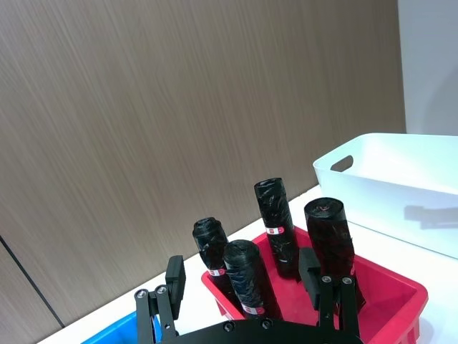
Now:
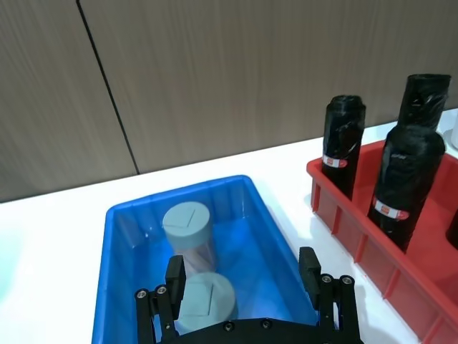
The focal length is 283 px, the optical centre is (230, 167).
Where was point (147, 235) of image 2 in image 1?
out of view
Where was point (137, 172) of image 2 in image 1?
[61, 325]
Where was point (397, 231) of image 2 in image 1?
hidden
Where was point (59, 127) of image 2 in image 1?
out of view
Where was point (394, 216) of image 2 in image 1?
[255, 312]
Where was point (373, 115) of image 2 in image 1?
hidden
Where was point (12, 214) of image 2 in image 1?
out of view
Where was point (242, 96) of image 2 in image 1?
[146, 225]
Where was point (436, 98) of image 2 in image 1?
[276, 197]
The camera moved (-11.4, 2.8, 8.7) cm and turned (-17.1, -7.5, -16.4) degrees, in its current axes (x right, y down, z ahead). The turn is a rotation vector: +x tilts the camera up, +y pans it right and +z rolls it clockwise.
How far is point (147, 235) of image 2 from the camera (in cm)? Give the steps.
In image 1: out of view, so can't triangulate
Depth ~ 36.4 cm
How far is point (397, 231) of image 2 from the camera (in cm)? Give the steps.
In image 1: hidden, so can't triangulate
Depth ~ 26.8 cm
